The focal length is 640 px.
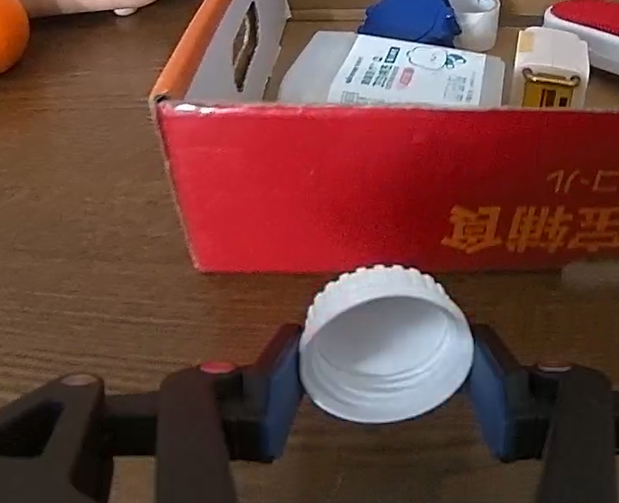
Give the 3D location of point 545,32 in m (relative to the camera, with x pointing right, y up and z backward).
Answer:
(0.110, 0.102, -0.273)

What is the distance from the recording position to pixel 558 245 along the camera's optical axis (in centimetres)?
20.8

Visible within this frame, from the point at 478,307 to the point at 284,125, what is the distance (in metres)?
0.09

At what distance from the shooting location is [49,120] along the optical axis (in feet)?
1.06

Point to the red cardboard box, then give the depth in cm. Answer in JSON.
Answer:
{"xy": [565, 187], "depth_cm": 18.8}

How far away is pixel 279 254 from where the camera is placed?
221 millimetres

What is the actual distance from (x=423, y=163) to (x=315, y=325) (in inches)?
2.81

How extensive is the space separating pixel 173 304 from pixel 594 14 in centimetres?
26.7

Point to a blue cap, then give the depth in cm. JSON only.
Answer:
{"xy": [413, 14], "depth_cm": 31.6}

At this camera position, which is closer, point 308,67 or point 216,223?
point 216,223

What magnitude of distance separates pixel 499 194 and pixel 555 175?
0.061 ft

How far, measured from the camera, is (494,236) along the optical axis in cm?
20.6

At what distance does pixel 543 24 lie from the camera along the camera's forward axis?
1.097 ft

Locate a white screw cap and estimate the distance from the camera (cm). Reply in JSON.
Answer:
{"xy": [386, 343], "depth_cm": 14.9}

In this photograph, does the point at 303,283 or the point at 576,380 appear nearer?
the point at 576,380

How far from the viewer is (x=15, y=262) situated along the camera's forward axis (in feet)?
0.80

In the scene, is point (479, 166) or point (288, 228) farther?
point (288, 228)

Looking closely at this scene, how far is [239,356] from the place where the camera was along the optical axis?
8.10 inches

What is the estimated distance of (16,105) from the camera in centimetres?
34.0

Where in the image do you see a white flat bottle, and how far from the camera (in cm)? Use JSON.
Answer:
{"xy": [394, 70], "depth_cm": 24.3}

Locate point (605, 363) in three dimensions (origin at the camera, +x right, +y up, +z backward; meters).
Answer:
(0.095, -0.038, -0.190)
